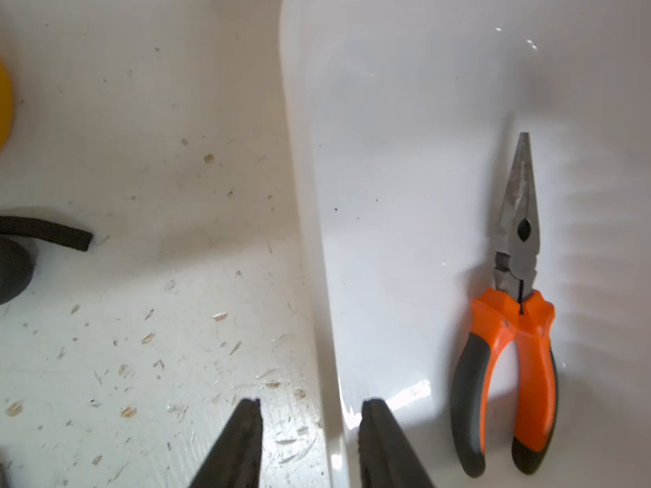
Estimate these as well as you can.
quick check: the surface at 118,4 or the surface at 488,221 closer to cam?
the surface at 118,4
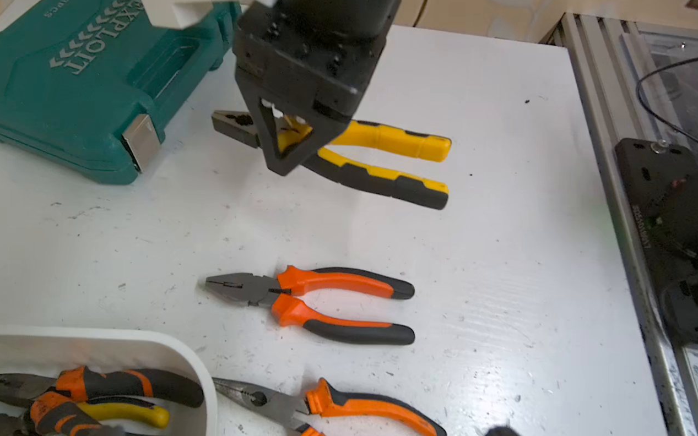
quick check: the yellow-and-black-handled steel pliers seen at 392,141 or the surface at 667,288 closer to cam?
the yellow-and-black-handled steel pliers seen at 392,141
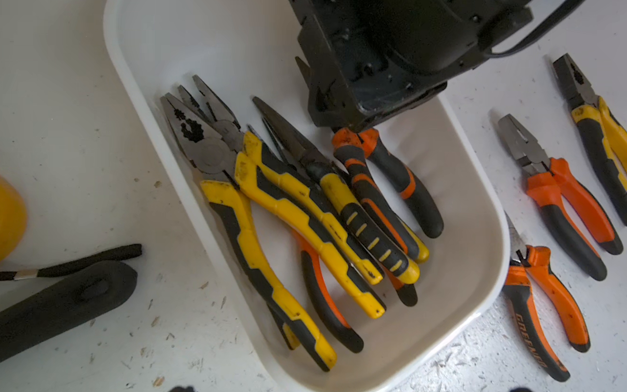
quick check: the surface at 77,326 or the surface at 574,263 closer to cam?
the surface at 77,326
